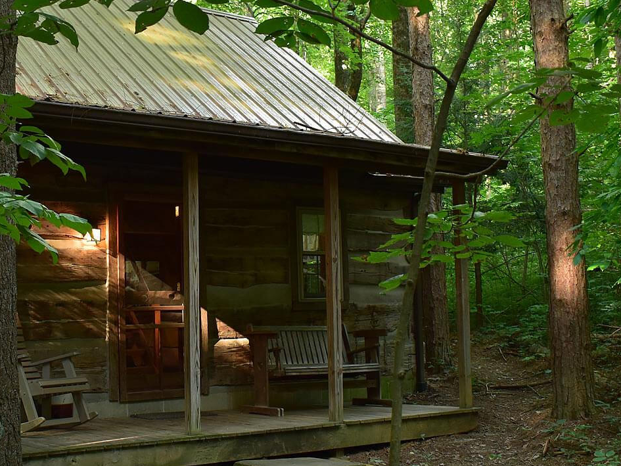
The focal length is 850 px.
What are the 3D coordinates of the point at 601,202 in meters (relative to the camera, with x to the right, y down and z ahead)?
(2.45, -0.26, 7.53)

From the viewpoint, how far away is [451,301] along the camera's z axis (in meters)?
18.3

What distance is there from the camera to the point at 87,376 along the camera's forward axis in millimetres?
8424

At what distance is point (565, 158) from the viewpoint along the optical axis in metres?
9.35

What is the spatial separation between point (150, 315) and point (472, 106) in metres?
6.70

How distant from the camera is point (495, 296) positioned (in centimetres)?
1773

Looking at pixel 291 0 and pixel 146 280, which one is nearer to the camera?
pixel 291 0

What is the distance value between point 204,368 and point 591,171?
27.3 ft

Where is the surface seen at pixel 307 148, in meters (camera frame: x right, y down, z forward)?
(-0.04, -0.83, 8.40)

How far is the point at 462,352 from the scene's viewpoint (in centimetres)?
960

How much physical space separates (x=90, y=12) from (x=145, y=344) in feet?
14.6

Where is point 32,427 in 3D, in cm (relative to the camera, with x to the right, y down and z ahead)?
(-228, 160, 684)

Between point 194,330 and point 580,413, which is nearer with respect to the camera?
point 194,330

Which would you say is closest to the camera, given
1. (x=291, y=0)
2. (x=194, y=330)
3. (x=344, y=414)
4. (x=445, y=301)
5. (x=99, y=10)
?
(x=291, y=0)

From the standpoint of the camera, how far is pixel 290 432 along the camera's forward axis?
27.0 feet

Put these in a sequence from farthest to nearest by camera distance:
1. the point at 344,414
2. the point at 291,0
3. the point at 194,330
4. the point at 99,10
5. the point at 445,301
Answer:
the point at 445,301
the point at 99,10
the point at 344,414
the point at 194,330
the point at 291,0

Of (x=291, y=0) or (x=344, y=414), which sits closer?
(x=291, y=0)

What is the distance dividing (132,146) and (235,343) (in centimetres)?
306

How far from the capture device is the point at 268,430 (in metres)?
8.01

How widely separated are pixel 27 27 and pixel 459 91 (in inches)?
583

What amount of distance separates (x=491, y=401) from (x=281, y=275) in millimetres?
3272

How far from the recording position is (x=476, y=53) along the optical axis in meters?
17.9

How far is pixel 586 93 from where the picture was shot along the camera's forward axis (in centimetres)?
294
